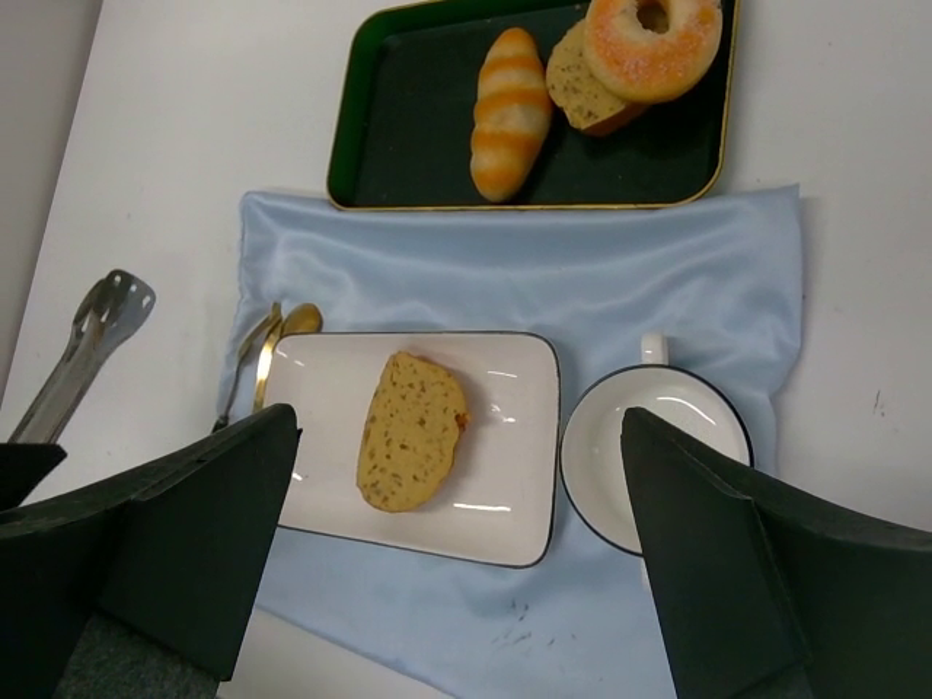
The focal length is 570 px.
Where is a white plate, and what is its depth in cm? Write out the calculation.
Position in the image: (490, 516)
Endpoints: (412, 334), (412, 548)
Apparent size = 548 - 334 = 214 px
True size ~ 15.3 cm
Depth = focal length * true size / apparent size = 570 * 15.3 / 214 = 40.8 cm
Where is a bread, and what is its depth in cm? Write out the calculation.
Position in the image: (418, 414)
Endpoints: (385, 509), (436, 364)
Apparent size = sqrt((436 - 385)**2 + (509 - 364)**2) = 154 px
True size ~ 11.0 cm
Depth = focal length * true size / apparent size = 570 * 11.0 / 154 = 40.7 cm
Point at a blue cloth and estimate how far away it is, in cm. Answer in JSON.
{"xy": [707, 273], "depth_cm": 35.4}
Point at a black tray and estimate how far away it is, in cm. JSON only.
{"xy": [399, 156], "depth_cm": 48.4}
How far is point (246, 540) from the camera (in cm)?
11.9
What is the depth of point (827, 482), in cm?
32.6
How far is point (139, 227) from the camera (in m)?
0.619
